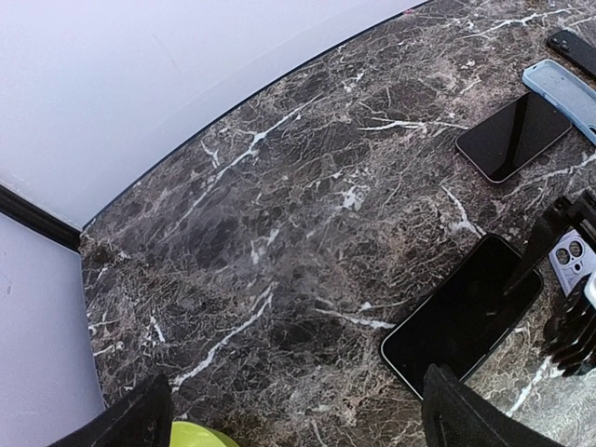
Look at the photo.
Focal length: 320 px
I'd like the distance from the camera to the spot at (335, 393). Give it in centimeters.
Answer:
24.9
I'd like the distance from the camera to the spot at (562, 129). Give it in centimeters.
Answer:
26.1
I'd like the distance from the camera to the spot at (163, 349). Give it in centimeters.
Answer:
32.7
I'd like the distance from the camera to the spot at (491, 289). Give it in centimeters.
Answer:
22.9
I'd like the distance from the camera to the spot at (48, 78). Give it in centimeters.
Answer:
31.1
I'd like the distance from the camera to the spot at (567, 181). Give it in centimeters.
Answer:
24.2
